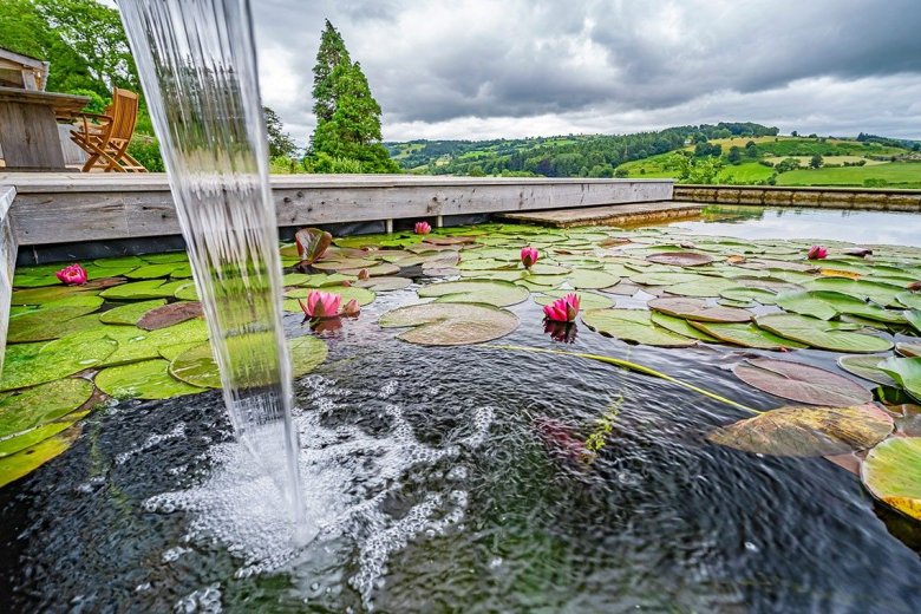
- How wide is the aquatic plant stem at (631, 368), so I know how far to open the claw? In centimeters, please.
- Around 0.9 centimeters, I'd say.
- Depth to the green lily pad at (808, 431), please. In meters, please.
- Somewhere near 0.621 meters.
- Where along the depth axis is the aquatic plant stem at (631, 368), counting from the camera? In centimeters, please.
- 79.9 centimeters.
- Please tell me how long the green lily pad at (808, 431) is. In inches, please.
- It's 9.0 inches long.
